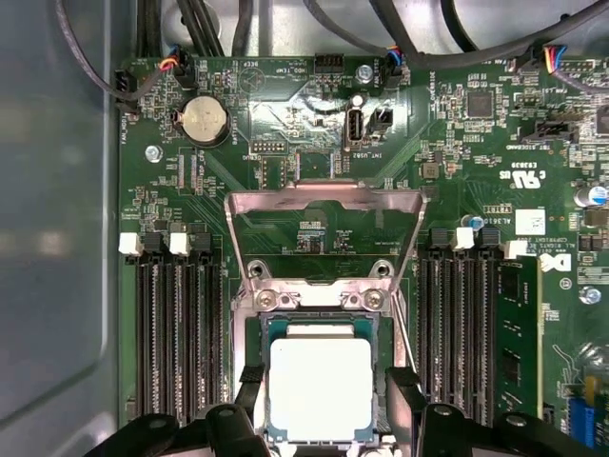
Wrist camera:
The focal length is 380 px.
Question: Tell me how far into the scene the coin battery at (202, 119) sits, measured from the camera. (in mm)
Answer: 163 millimetres

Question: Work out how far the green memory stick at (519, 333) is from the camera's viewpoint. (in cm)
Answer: 14.5 centimetres

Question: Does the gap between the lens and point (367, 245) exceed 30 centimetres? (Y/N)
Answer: N

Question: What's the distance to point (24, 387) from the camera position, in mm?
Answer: 116 millimetres

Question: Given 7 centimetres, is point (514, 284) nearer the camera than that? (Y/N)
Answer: N

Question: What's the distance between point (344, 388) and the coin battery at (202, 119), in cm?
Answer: 13.0 centimetres

